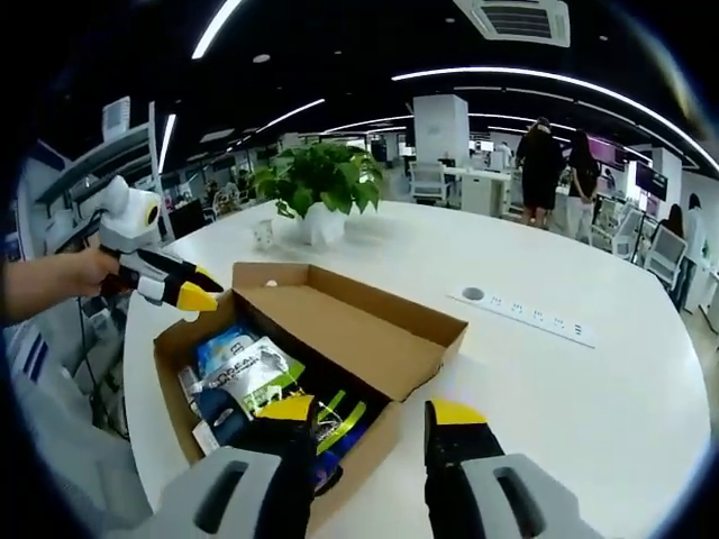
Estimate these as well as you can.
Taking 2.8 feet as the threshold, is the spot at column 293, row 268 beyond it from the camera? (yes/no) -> No.
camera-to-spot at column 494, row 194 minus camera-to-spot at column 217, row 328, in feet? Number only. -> 7.5
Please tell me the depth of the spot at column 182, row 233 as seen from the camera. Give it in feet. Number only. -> 6.0
